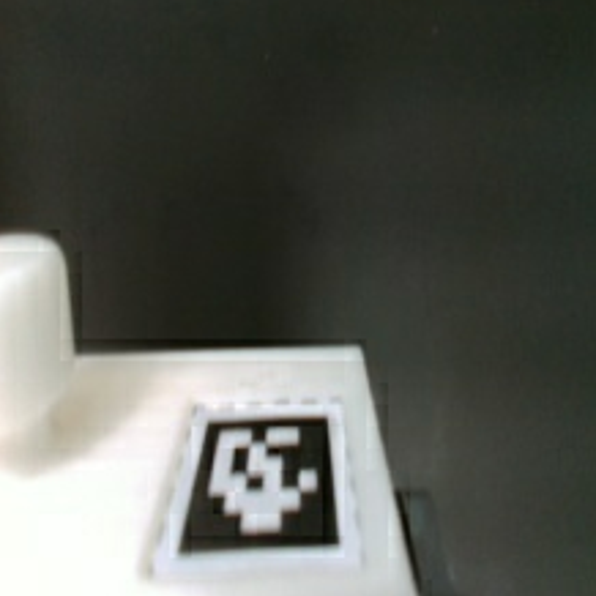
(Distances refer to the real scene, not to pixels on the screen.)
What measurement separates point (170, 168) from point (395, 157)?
0.226 ft

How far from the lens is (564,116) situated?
0.131m

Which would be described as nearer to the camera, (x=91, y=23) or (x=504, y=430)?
(x=91, y=23)

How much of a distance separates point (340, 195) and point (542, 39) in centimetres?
6.5

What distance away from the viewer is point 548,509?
6.13 inches

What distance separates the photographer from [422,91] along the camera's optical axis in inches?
5.08

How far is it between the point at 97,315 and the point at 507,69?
0.441ft

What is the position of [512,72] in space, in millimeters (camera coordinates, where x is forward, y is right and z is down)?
(128, 64, -38)

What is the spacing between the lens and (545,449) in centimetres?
15.1

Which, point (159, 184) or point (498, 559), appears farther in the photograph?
point (498, 559)

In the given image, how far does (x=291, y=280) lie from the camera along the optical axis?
0.139 m

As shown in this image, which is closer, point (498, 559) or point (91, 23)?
point (91, 23)

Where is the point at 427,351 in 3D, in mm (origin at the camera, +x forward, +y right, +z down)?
(144, 44, 10)

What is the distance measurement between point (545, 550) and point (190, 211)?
144 mm

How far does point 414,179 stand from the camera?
0.439 feet

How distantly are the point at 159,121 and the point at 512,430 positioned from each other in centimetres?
13.0

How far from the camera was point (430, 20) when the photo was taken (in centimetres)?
12.5

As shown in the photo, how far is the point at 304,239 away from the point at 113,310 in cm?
6.3

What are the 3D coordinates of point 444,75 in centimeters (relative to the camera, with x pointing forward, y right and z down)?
(12.8, 4.4, -3.7)

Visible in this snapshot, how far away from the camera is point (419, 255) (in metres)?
0.138

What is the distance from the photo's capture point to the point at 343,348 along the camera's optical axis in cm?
14.3
